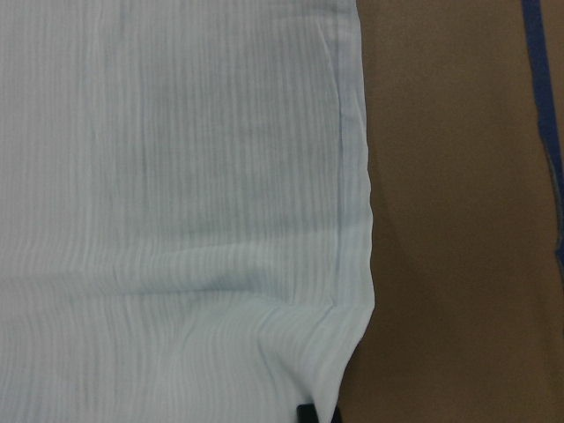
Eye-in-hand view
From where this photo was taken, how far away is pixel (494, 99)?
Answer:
Roughly 224 mm
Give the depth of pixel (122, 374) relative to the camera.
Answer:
Roughly 233 mm
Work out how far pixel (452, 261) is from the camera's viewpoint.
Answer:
Roughly 219 mm
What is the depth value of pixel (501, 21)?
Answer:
Roughly 227 mm
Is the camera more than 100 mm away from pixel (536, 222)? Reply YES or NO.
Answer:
YES
